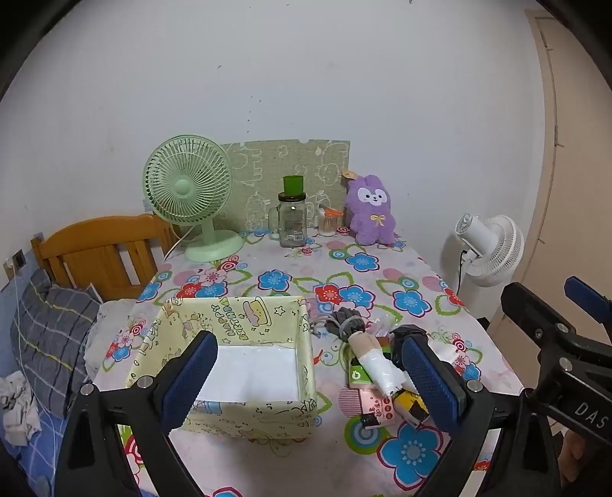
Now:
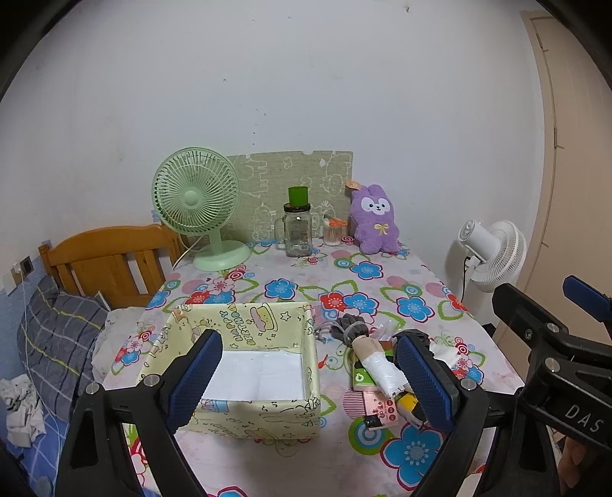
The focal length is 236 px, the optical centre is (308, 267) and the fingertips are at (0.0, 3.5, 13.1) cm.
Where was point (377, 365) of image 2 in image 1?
[374, 362]
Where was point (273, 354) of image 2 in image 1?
[266, 349]
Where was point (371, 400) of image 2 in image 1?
[367, 398]
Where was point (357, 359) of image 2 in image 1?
[353, 356]
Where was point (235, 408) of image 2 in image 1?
[228, 409]
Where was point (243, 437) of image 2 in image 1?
[236, 436]
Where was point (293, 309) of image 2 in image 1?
[288, 303]
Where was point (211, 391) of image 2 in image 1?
[203, 392]
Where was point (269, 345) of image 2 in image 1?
[262, 339]
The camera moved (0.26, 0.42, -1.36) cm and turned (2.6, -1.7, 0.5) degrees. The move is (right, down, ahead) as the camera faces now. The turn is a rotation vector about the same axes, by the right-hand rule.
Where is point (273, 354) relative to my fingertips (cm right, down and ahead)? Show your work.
Same point in image 1: (266, 349)
Lens distortion: small
Corrected for the turn = (266, 349) rotated by (-2.6, 1.7, -0.5) degrees = (273, 361)
Parallax in y = 361 - 354 = 7 px, too small to triangulate
Depth ~ 33.7 cm
Right of the camera ~ -5.3 cm
Down from the camera ~ 13.3 cm
From the fingertips = (right, down, depth) - fingertips = (-5.3, 13.3, 33.7) - (0.0, 3.5, 13.1) = (-5.3, 9.8, 20.6) cm
Between the fingers? no
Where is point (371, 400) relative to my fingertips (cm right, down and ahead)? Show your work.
Same point in image 1: (367, 398)
Lens distortion: too large to triangulate
Depth ~ 26.1 cm
Right of the camera ~ 8.1 cm
Down from the camera ~ 17.2 cm
From the fingertips = (right, down, depth) - fingertips = (8.1, 17.2, 26.1) - (0.0, 3.5, 13.1) = (8.1, 13.7, 13.0) cm
Between the fingers? no
